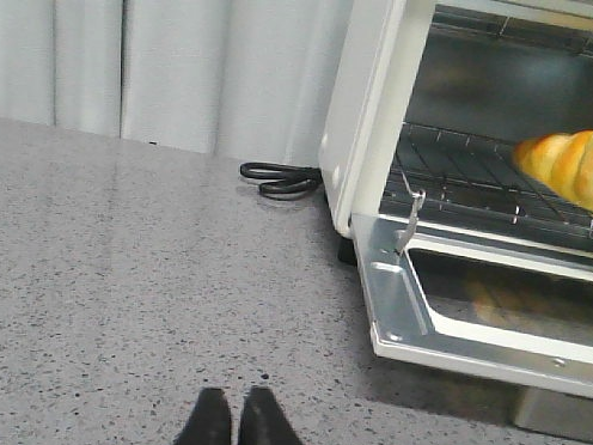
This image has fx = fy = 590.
my fingertips and the bread near x=579, y=164, less than 0.8 metres apart? Write 1 for yes and 0 for no.
=> 1
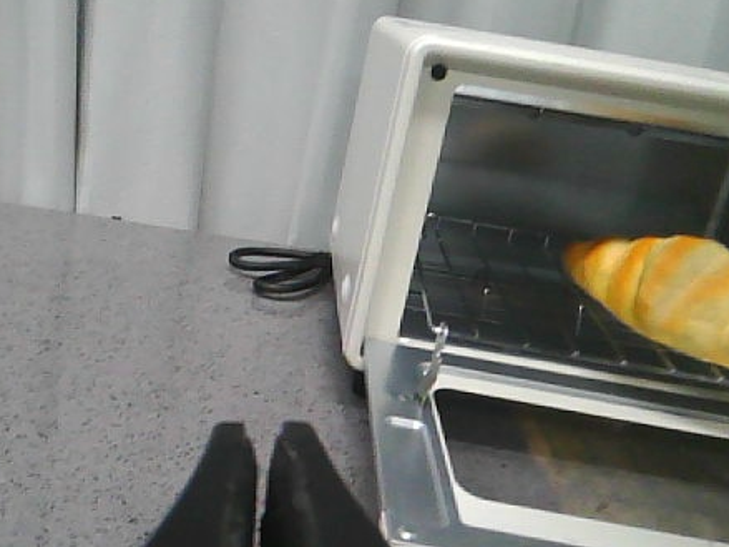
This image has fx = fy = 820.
my fingertips and the bread near x=681, y=290, less than 0.7 metres apart? Write 1 for yes and 0 for no.
=> 1
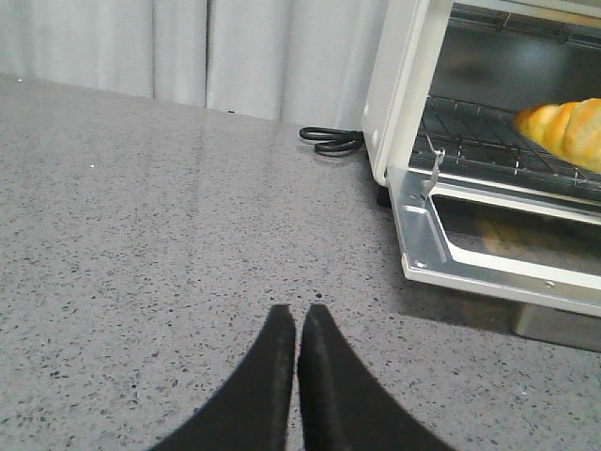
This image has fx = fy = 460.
my fingertips and the bread near x=566, y=129, less than 0.2 metres apart? Write 1 for yes and 0 for no.
=> 0
